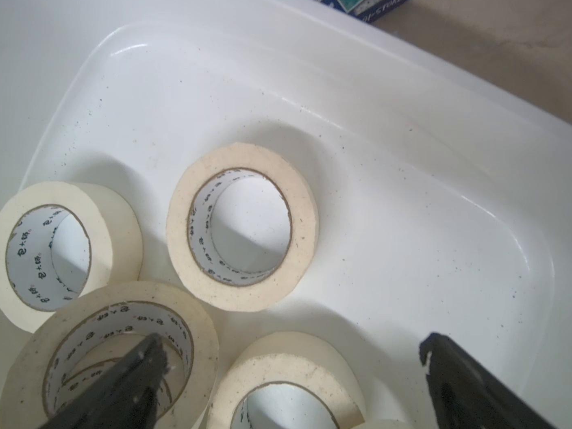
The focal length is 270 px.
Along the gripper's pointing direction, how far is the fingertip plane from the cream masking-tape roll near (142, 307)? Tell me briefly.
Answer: It's 9.0 centimeters.
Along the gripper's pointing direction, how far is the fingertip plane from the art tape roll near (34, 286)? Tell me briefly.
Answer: It's 11.8 centimeters.
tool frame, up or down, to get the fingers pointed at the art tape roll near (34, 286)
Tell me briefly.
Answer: It's down.
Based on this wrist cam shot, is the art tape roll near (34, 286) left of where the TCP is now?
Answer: yes
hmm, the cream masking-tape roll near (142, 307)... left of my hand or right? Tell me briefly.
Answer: Easy: left.
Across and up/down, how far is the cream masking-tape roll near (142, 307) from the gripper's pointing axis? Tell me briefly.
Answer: Move 12.0 centimeters left and 7.6 centimeters down.
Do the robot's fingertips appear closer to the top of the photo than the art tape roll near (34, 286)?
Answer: No.
